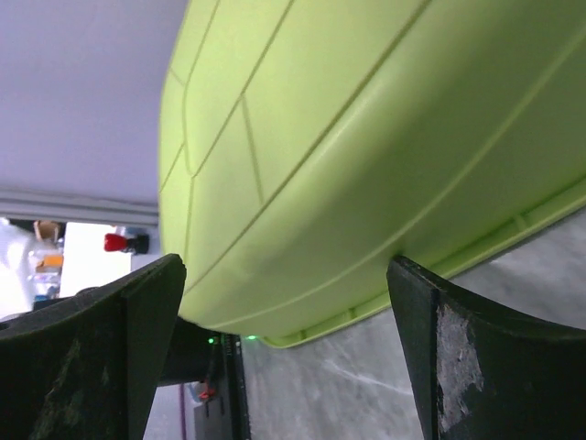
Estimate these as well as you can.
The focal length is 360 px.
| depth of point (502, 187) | 11.1 cm |
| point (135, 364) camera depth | 10.2 cm |
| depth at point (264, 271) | 14.1 cm |
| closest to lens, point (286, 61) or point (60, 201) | Point (286, 61) |
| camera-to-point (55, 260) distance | 243.2 cm |
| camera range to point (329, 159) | 10.1 cm |
